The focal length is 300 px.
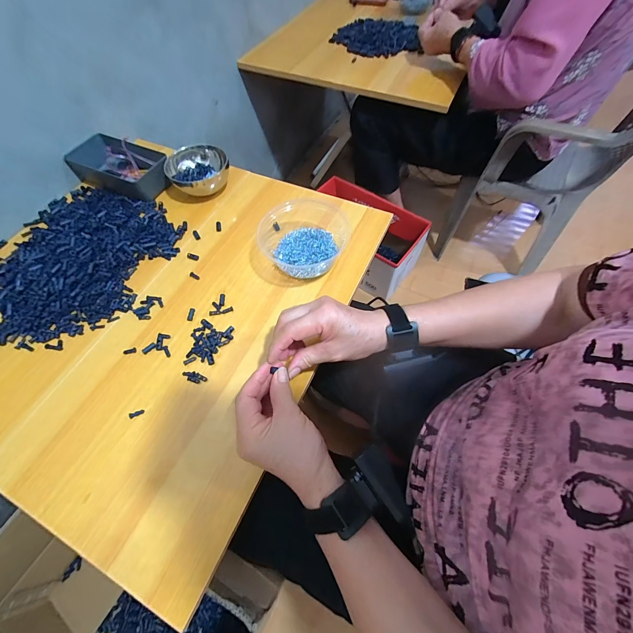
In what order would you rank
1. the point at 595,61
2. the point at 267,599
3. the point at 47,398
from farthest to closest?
the point at 595,61, the point at 267,599, the point at 47,398

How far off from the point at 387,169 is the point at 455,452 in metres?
0.851

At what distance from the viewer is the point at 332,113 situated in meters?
1.445

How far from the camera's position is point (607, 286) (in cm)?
27.6

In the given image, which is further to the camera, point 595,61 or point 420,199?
point 420,199

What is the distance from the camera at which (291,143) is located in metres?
1.345

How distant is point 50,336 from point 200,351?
220mm

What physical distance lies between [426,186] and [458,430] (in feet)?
4.112

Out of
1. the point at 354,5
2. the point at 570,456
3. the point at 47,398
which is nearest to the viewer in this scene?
the point at 570,456

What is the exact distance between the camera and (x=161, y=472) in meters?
0.341

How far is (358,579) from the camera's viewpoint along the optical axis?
25.8 cm

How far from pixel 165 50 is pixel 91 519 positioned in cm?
87.2

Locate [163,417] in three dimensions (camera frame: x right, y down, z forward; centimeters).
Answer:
(-18.8, 12.4, 37.2)

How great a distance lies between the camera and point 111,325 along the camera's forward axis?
439 mm

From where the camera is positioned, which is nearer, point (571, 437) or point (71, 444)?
point (571, 437)

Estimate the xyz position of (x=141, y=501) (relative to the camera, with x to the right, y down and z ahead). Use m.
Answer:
(-0.189, 0.201, 0.328)

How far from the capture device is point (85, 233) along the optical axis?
50.3 cm

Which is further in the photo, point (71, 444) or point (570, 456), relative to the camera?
point (71, 444)

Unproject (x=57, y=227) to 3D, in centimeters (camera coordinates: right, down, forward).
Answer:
(-44.1, -15.2, 51.7)

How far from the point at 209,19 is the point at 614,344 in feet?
3.297

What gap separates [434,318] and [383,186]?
30.07 inches

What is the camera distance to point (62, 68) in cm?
51.2

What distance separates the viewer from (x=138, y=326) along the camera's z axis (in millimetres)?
438
